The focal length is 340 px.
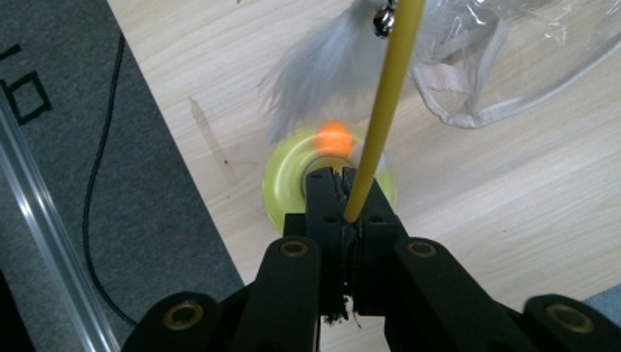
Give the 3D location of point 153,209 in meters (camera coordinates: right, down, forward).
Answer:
(-0.447, 0.095, 0.954)

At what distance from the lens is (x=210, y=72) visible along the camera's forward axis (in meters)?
0.307

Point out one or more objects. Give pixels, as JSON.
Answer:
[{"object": "small dark bell", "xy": [383, 21]}, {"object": "thin yellow stick", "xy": [378, 109]}]

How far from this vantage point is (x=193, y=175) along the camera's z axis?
310 mm

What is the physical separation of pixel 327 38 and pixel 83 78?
3.106 feet

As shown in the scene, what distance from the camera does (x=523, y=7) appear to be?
297 mm

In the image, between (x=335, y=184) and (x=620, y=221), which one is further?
(x=620, y=221)

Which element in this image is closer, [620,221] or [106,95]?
[620,221]

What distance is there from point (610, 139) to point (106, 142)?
1.074 m

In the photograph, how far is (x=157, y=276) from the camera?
3.158 ft

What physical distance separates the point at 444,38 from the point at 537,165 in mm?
140

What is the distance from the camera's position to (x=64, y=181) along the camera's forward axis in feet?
3.154

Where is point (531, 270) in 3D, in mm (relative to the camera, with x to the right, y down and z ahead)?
(198, 85, 301)

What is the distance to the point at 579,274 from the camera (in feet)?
0.984

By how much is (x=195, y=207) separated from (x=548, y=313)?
964mm

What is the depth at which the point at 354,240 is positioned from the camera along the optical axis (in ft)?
0.295

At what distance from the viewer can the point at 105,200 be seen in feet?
3.147

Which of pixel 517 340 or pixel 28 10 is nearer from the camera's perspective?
pixel 517 340
